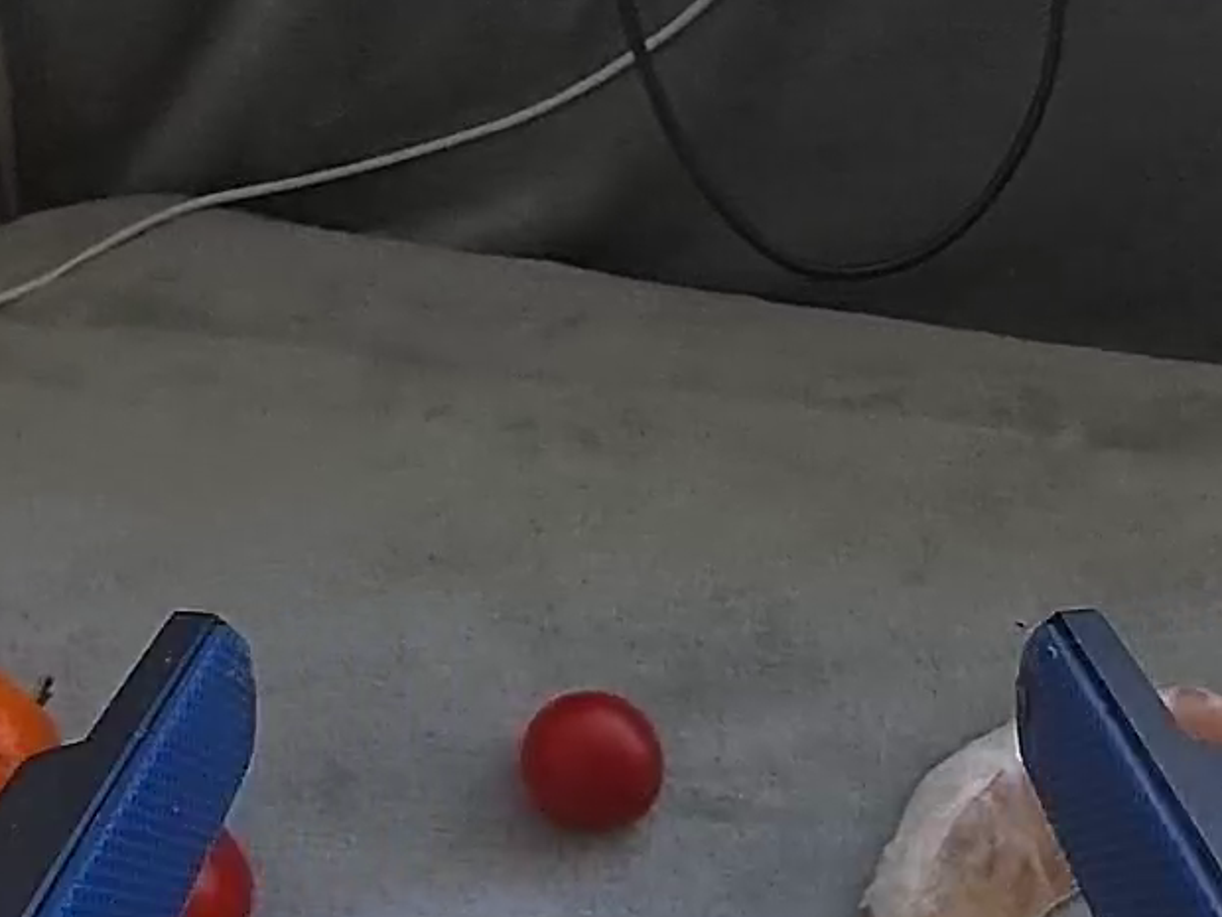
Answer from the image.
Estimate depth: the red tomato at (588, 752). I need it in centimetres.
19.7 cm or so.
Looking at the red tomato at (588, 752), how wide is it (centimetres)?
Roughly 2.5 cm.
